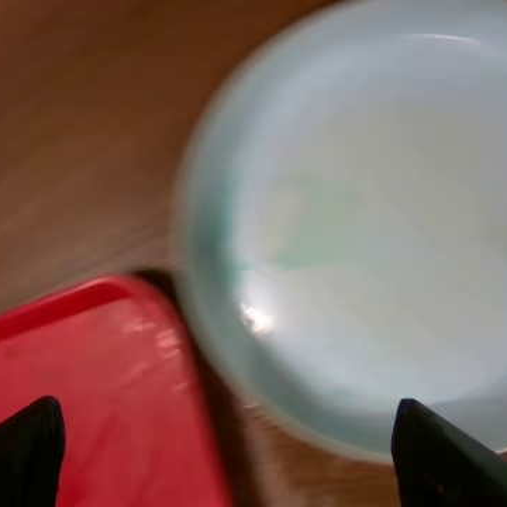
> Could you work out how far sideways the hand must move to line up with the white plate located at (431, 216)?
Around 8.7 centimetres right.
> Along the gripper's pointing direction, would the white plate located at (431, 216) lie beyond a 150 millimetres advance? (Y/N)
N
